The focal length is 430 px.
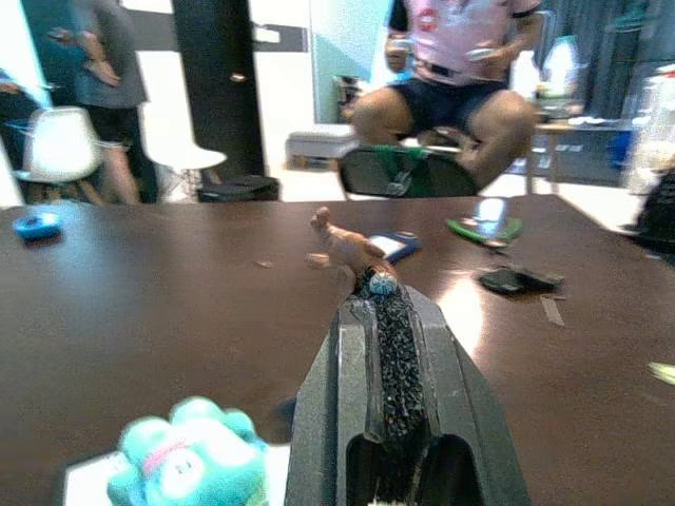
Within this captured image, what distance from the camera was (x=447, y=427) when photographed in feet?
0.220

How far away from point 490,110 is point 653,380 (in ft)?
3.367

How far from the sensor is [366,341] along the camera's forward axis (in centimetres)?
8.2

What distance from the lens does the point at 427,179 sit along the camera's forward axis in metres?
1.078

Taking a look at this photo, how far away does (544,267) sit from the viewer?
51.0 cm

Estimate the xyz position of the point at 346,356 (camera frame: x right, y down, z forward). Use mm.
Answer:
(2, 20, 78)

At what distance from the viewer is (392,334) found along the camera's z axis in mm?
83

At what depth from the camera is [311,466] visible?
0.065 metres

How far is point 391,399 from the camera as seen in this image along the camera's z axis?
7.4cm

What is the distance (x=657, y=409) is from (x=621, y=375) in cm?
3.6

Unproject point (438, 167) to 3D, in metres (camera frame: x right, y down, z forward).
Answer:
(0.245, -0.196, 1.044)

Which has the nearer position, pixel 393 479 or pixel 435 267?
pixel 393 479

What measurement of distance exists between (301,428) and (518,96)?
4.261ft

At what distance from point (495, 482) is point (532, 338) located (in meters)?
0.355

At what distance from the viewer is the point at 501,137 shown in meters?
1.169

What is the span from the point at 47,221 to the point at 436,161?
80.2cm

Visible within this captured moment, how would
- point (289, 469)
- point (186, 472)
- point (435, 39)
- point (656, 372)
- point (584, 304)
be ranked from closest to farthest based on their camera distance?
point (289, 469), point (186, 472), point (656, 372), point (584, 304), point (435, 39)

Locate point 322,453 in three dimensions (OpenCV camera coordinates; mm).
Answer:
(-2, 32, 66)

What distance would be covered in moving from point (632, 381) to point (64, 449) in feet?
1.346

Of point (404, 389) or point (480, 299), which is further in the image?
point (480, 299)

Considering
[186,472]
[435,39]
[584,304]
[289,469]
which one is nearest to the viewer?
[289,469]

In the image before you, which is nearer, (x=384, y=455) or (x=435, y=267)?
(x=384, y=455)

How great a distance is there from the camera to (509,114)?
114.6cm
